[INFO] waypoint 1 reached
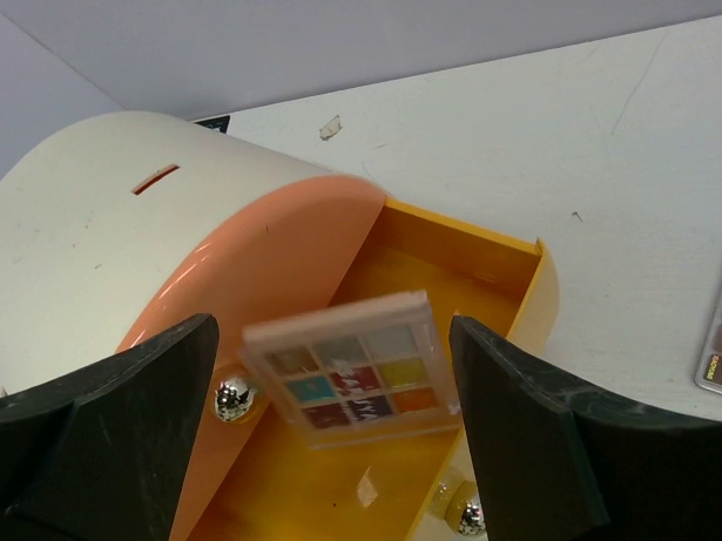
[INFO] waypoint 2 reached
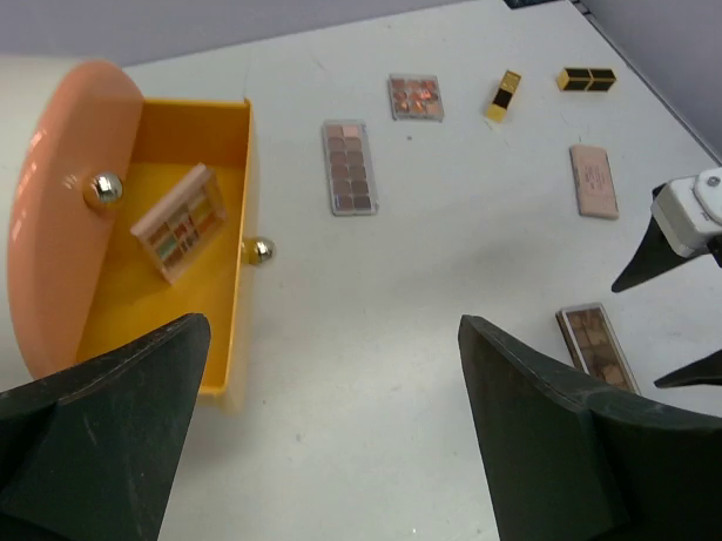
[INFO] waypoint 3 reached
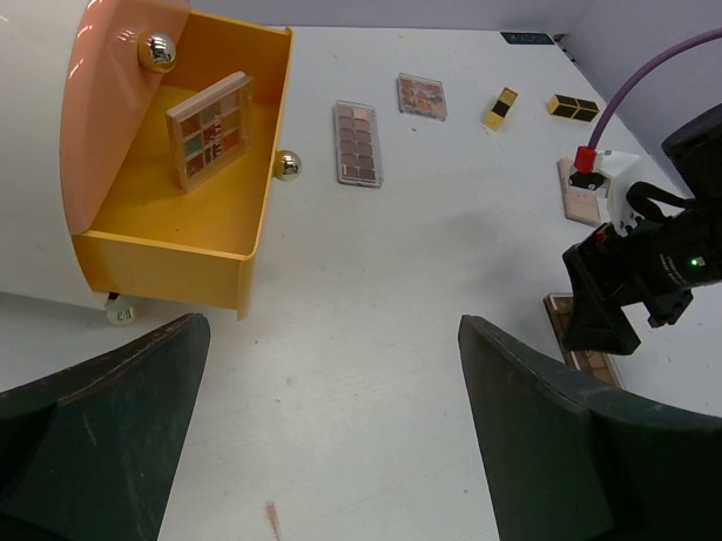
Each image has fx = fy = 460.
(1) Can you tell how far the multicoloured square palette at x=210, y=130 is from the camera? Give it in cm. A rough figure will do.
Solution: Approx. 33 cm
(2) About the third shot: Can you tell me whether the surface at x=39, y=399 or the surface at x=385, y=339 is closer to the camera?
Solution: The surface at x=39, y=399
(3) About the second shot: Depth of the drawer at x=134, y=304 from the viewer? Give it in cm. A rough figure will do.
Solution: Approx. 34 cm
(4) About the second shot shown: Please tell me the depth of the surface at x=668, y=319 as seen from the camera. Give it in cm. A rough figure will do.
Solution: Approx. 52 cm
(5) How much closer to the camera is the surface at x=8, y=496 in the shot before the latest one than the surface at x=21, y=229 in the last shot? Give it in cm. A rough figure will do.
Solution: 16 cm
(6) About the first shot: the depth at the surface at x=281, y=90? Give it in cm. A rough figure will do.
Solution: Approx. 53 cm
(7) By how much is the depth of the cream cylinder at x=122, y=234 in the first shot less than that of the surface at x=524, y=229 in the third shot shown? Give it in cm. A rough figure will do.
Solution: 39 cm
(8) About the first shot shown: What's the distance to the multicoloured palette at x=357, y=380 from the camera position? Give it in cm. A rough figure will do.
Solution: Approx. 20 cm
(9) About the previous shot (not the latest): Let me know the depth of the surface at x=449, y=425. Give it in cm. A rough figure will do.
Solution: Approx. 43 cm
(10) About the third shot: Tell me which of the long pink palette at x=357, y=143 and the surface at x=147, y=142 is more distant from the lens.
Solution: The long pink palette at x=357, y=143
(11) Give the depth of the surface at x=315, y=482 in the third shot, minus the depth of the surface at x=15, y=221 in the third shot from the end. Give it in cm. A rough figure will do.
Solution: 15 cm
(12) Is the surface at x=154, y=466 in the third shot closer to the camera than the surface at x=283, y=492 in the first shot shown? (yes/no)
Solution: Yes
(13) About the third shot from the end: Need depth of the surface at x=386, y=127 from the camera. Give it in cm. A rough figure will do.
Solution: Approx. 47 cm
